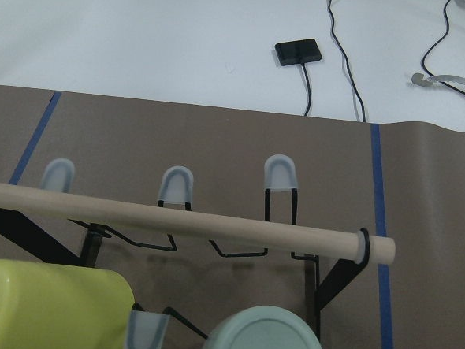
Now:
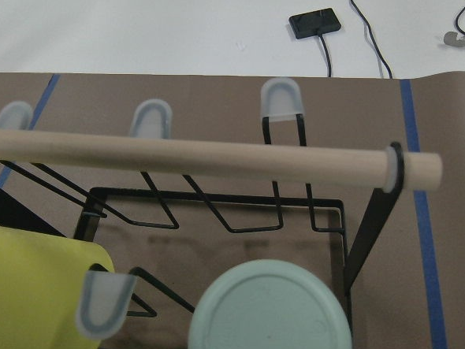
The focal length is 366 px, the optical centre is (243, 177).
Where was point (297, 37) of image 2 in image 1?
[282, 64]
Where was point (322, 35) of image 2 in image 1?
[304, 64]
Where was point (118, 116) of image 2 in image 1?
[119, 140]
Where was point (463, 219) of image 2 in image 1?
[414, 252]
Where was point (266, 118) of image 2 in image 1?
[268, 190]
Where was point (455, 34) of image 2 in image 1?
[422, 75]
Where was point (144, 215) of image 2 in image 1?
[144, 236]
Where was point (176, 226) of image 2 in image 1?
[174, 249]
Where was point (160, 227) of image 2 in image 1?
[159, 248]
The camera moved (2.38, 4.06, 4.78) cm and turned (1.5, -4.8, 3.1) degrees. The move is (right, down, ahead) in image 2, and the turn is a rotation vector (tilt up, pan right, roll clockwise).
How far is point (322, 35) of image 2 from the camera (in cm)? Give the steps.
Match in image 1: (304, 64)
Lens distortion: small
With the camera's turn undone = (304, 64) rotated by (-1.5, 4.8, -3.1) degrees = (329, 69)
Shift in y = 69 - 35 = 34 px
Pixels from centre = 69 - 177 = -108 px
Depth = (focal length * move down - pixels from centre * move ahead) / shift = (366 * 4.06 - (-108) * 4.78) / 34 = (1485.96 - (-516.24)) / 34 = 2002.2 / 34 = 58.9 cm
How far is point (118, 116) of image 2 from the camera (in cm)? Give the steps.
Match in image 1: (119, 140)
Lens distortion: small
With the camera's turn undone = (119, 140) rotated by (-1.5, 4.8, -3.1) degrees = (151, 156)
Shift in y = 156 - 116 = 40 px
Pixels from centre = 156 - 177 = -21 px
Depth = (focal length * move down - pixels from centre * move ahead) / shift = (366 * 4.06 - (-21) * 4.78) / 40 = (1485.96 - (-100.38)) / 40 = 1586.34 / 40 = 39.7 cm
